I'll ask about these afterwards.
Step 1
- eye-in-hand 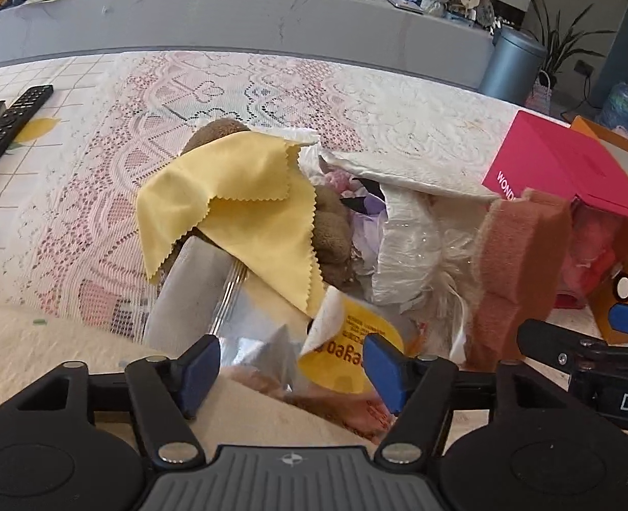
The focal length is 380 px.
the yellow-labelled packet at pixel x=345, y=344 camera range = 7.3 in
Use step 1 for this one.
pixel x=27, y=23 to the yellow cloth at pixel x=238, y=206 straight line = 78.9 in
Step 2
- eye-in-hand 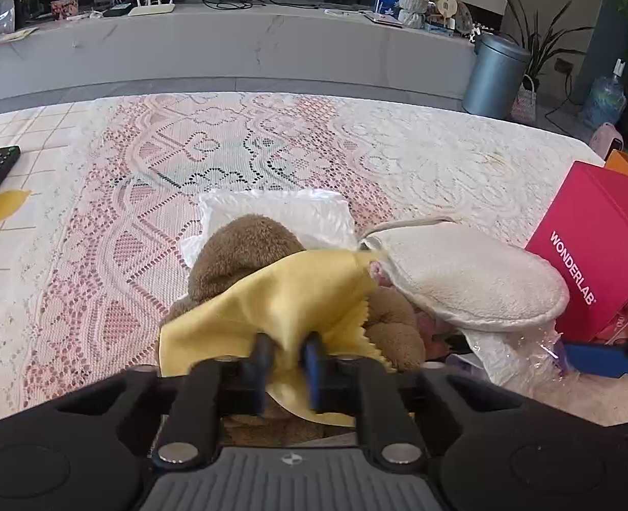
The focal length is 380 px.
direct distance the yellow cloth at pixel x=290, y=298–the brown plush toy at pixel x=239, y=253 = 1.4 in
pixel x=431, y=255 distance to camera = 8.6 in
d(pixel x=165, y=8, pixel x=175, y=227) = 59.7 in
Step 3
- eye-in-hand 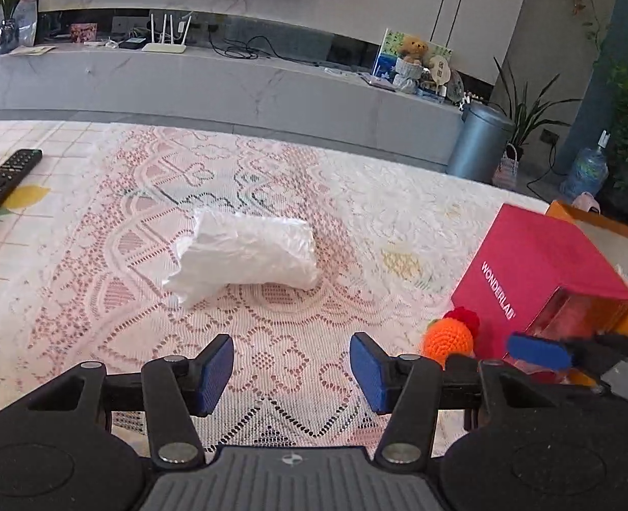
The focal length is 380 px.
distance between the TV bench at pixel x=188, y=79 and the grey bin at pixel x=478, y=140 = 53.9 in
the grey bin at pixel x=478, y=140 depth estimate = 65.1 in
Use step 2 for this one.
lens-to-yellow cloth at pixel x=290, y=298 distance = 5.5 in
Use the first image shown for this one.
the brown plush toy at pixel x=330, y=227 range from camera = 8.6 in
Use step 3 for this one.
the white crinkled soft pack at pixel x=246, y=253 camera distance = 11.1 in
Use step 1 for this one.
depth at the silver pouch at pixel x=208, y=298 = 7.6 in
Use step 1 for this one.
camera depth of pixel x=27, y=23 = 47.2 in
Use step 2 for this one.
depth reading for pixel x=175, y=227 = 11.3 in
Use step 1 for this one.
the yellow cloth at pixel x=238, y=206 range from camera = 8.2 in
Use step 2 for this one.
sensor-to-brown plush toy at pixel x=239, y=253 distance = 6.4 in
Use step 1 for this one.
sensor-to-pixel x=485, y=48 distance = 60.3 in
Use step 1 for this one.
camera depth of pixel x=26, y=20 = 46.6 in
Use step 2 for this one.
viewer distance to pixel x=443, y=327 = 7.4 in
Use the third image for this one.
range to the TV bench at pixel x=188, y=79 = 58.9 in
